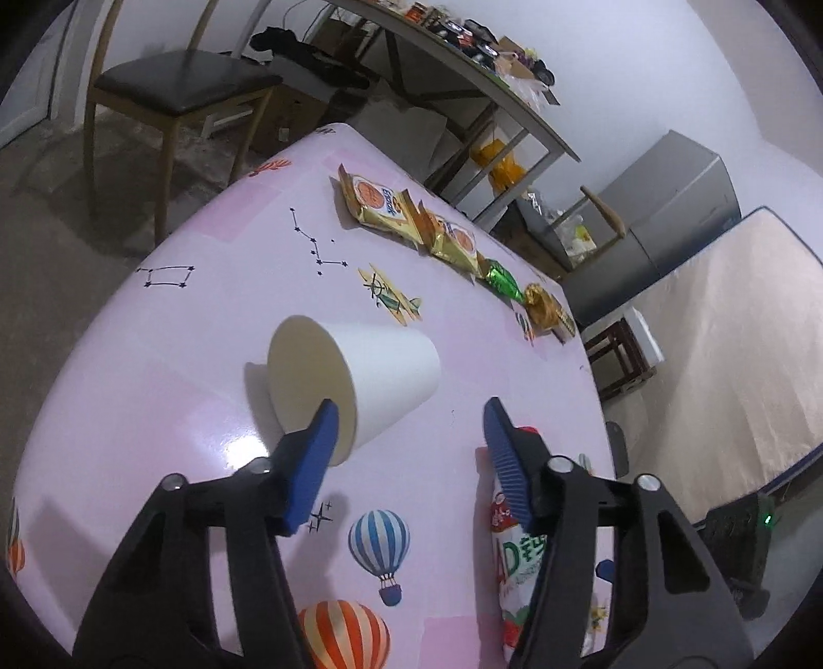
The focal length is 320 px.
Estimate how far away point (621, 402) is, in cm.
152.0
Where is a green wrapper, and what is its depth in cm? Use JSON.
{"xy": [495, 275], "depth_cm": 41.1}
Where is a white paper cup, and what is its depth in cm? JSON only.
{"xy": [378, 372], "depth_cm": 14.1}
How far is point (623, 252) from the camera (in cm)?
168.1
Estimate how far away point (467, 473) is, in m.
0.223
